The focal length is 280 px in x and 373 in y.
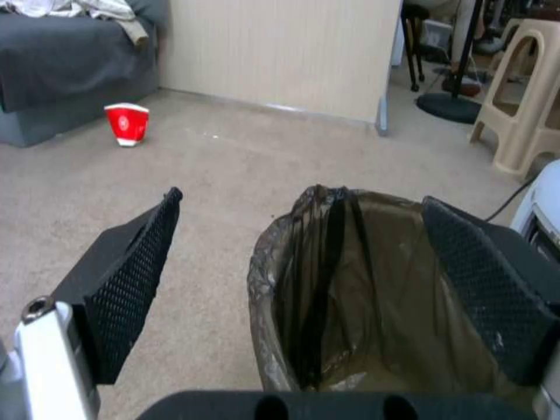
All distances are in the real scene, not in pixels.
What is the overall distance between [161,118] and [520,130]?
4.726 feet

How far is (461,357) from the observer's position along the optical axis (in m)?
0.31

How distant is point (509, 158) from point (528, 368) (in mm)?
1327

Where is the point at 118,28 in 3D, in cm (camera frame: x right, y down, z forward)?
(-67.5, -56.3, 116.1)

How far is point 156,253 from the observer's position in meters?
0.10

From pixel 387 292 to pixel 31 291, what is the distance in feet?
1.99

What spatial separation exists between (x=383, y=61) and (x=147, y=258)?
55.66 inches

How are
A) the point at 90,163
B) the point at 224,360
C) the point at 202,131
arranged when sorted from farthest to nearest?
the point at 202,131
the point at 90,163
the point at 224,360

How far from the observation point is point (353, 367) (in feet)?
1.24

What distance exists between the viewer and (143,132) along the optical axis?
102.2 centimetres

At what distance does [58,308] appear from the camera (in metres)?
0.07

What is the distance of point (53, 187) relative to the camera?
762mm

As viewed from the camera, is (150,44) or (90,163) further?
(150,44)

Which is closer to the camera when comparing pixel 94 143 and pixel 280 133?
pixel 94 143

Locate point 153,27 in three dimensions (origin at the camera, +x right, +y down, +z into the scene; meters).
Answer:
(-0.614, -0.656, 1.348)

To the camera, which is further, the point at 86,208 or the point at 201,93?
the point at 201,93

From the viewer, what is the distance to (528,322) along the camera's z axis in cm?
7.2

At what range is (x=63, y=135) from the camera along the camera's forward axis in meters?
1.02

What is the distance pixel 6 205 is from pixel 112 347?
2.852ft

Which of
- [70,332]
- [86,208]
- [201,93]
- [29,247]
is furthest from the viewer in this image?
[201,93]

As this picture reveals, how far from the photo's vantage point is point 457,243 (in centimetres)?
9.7

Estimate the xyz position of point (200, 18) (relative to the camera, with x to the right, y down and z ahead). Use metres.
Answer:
(-0.401, -0.711, 1.397)

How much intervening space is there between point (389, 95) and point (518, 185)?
3.136 ft
